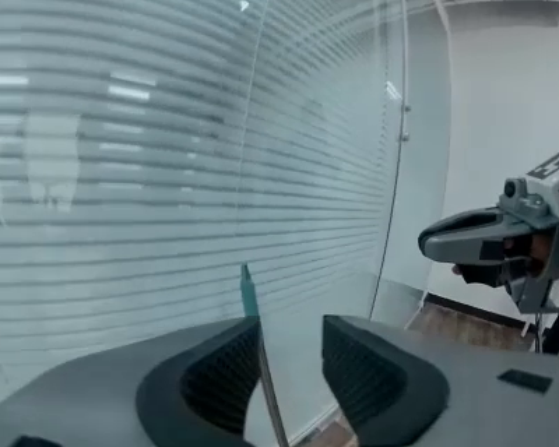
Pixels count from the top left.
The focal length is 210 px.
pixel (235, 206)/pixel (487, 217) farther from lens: pixel (235, 206)
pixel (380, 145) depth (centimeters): 55.0
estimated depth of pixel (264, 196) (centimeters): 33.7
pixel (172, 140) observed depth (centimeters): 23.4
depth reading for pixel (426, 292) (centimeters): 165.6
